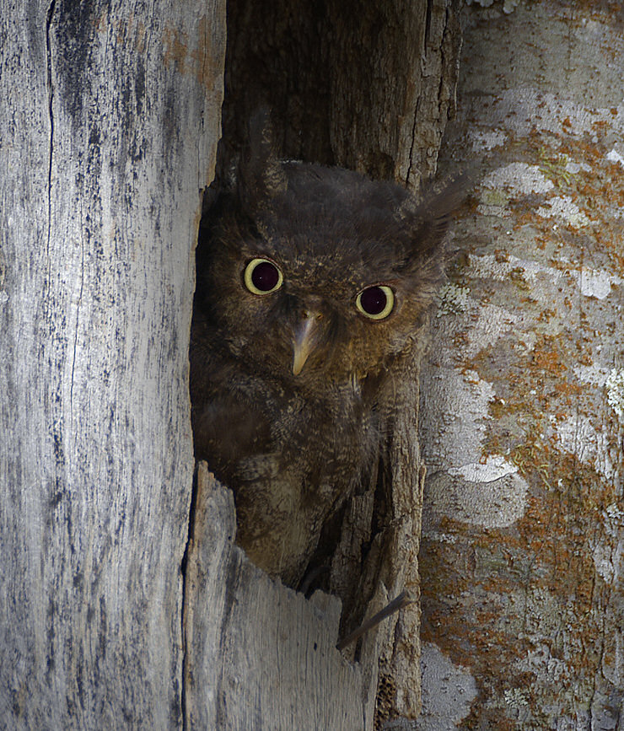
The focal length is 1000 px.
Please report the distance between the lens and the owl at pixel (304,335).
~29.0 cm

